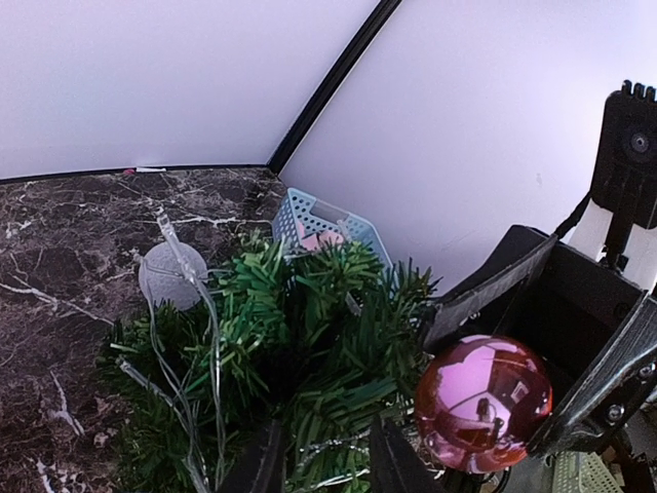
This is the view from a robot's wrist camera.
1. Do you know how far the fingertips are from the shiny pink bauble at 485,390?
My estimate: 2 in.
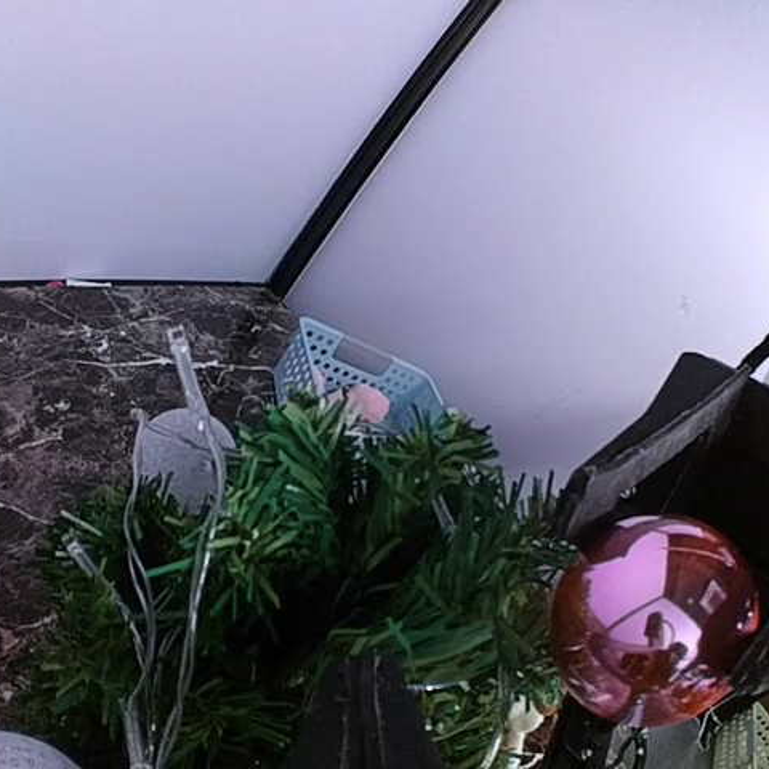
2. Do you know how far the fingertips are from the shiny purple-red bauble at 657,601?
My estimate: 2 in.
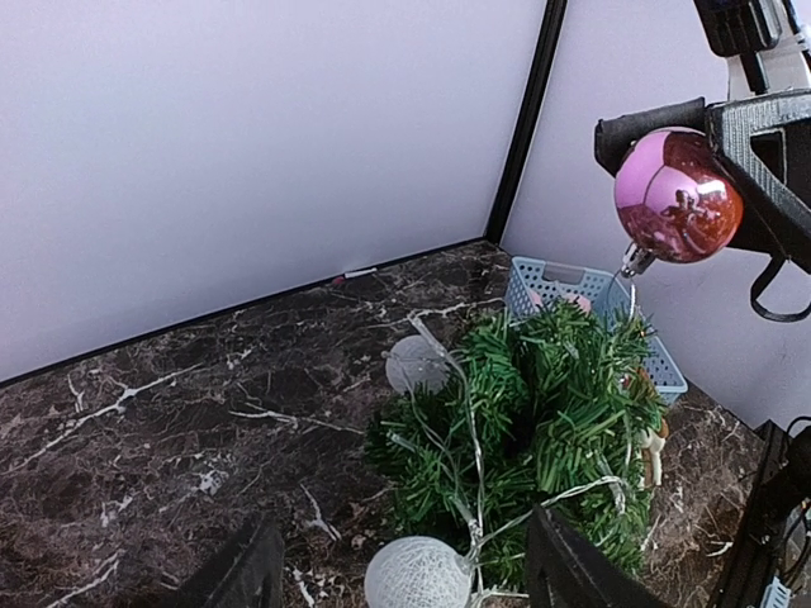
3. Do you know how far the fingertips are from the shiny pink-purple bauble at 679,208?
My estimate: 5 in.
